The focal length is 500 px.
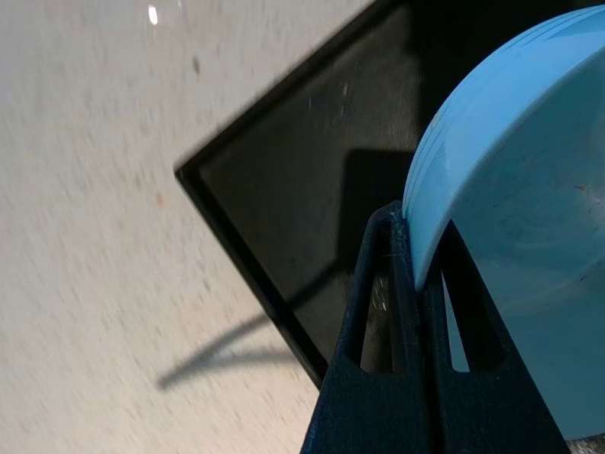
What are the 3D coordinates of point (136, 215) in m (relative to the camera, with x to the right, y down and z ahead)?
(-0.089, -0.006, 0.282)

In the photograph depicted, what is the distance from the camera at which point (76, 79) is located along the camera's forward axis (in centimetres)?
28.8

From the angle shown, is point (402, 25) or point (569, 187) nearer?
point (569, 187)

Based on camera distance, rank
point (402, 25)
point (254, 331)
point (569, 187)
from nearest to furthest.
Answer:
point (569, 187) → point (402, 25) → point (254, 331)

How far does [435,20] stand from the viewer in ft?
0.705

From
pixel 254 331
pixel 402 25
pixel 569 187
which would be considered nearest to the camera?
pixel 569 187

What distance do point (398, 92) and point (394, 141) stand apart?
2.1 centimetres

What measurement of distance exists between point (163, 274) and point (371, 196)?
0.404 ft

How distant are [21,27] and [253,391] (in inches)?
9.35

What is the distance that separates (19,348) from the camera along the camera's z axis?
31.9 cm

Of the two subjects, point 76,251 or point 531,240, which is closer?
point 531,240

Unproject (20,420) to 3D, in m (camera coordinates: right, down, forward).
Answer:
(-0.173, 0.120, 0.324)

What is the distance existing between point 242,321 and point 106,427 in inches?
4.46

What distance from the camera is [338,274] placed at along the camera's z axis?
0.239 metres

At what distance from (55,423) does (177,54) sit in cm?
22.8

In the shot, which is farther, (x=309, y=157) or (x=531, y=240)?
(x=309, y=157)

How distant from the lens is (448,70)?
0.214 m

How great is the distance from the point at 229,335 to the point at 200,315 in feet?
0.064

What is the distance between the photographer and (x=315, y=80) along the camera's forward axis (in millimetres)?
236

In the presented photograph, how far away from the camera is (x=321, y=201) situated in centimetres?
24.0

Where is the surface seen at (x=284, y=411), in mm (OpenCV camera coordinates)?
(-9, 97, 260)

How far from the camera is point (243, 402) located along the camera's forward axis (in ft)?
0.879

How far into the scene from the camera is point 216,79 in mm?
258
